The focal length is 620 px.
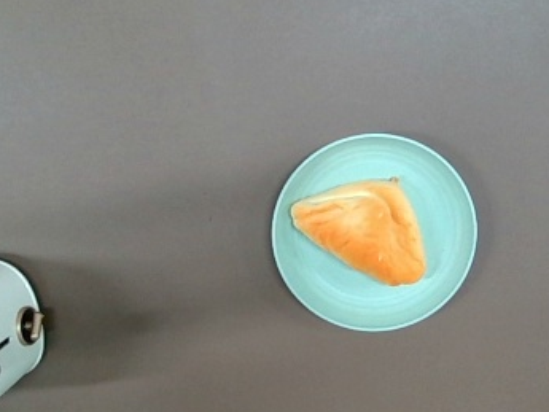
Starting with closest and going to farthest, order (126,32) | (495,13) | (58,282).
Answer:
(495,13)
(126,32)
(58,282)

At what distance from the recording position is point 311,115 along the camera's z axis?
23.50 inches

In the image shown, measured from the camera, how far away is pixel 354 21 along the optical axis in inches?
22.62

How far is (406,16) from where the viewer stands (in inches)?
22.35

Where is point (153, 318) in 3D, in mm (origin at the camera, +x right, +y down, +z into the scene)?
(-127, 121, 661)

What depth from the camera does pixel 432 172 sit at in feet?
1.91

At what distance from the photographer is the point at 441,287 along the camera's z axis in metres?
0.60

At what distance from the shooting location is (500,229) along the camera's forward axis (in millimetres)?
596

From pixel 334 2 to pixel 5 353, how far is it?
0.45 meters

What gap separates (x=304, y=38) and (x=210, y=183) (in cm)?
16.7

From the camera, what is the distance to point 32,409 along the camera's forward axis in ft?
2.30

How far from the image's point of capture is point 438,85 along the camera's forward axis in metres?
0.58

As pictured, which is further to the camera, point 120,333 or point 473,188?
point 120,333

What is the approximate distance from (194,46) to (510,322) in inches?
16.51

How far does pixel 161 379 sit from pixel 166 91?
30.7 centimetres

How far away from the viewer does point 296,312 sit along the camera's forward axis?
64.0 centimetres

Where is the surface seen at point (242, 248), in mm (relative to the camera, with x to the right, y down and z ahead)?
(-31, 45, 633)

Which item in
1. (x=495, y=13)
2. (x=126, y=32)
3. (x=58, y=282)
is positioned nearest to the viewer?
(x=495, y=13)

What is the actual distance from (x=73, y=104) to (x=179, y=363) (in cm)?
28.8

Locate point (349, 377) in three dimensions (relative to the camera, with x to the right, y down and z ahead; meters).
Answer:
(0.081, 0.186, 0.649)

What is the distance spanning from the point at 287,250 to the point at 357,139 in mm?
130

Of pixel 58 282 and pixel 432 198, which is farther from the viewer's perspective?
pixel 58 282

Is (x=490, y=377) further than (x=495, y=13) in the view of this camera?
Yes
